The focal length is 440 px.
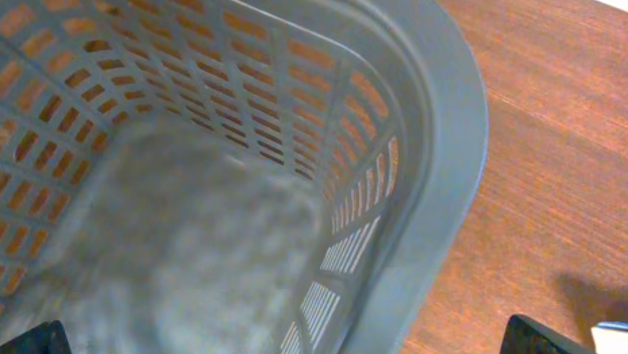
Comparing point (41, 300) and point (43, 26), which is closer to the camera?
point (43, 26)

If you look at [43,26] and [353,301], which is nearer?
[353,301]

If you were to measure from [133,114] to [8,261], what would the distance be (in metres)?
0.168

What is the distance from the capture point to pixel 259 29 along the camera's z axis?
0.224m

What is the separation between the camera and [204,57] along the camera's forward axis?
262mm

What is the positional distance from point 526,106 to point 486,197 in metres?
0.105

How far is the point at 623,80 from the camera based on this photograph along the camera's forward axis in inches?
17.88

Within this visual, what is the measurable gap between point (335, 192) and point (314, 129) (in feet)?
0.284

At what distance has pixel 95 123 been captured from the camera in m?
0.385

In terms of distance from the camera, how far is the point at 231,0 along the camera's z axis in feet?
0.629

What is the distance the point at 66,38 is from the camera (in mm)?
305

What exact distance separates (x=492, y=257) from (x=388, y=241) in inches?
12.31

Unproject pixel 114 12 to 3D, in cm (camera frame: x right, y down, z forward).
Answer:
(-13.2, -10.8, 28.3)

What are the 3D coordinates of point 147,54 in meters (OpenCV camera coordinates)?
(-0.117, -0.086, 0.304)

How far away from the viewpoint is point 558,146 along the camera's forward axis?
0.440 metres

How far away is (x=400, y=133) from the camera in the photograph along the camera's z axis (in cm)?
16.8

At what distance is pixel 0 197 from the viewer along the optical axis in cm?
32.0

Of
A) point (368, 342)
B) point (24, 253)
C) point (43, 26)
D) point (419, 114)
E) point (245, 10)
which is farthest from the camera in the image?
point (24, 253)

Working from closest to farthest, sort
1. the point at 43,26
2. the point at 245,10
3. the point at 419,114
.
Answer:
the point at 419,114
the point at 245,10
the point at 43,26

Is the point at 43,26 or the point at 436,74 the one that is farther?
the point at 43,26

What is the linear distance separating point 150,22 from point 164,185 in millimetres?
188

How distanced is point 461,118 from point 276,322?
28.4cm

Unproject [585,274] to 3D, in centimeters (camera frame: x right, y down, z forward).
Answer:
(24.7, 9.0, 40.9)
